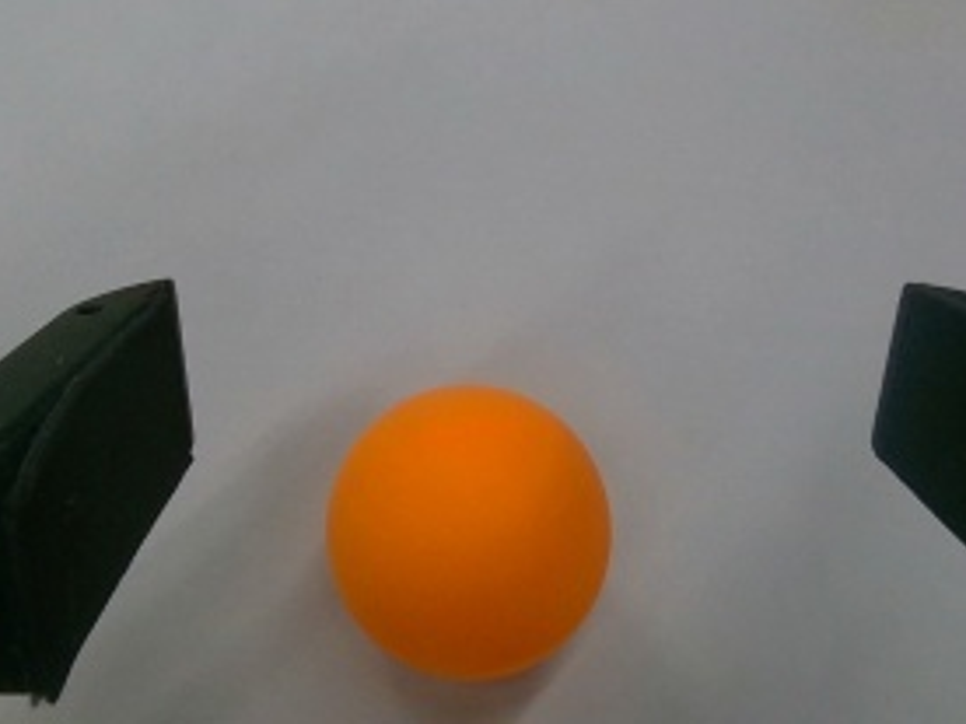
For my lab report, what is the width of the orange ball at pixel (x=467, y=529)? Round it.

Around 4 cm.

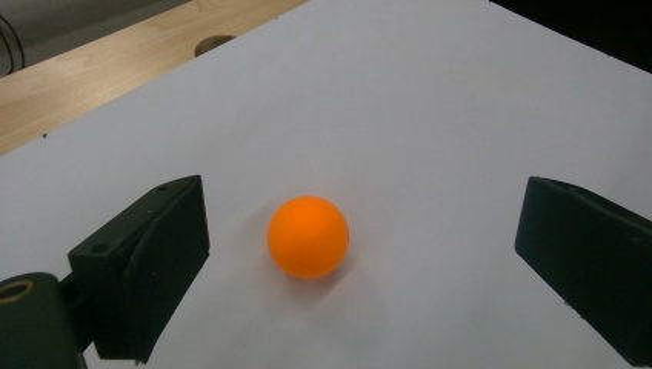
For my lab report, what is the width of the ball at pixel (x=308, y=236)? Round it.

Around 4 cm.

